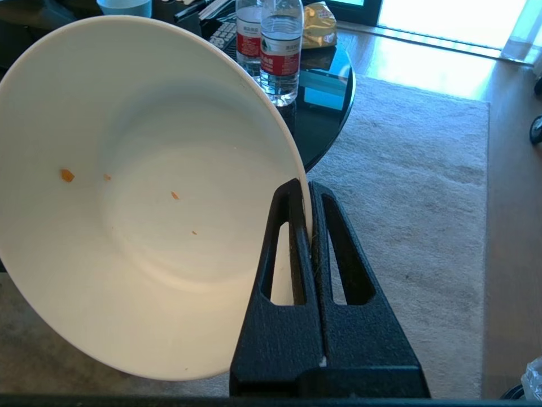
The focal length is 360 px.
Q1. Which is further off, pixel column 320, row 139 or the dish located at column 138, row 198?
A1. Pixel column 320, row 139

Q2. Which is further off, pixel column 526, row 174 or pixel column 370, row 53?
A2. Pixel column 370, row 53

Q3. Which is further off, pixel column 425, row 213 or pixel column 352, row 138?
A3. Pixel column 352, row 138

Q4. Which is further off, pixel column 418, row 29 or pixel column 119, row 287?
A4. Pixel column 418, row 29

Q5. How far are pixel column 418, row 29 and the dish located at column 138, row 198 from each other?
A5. 196.4cm

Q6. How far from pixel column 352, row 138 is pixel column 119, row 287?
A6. 116.7cm

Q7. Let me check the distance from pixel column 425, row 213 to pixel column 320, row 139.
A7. 59.5cm

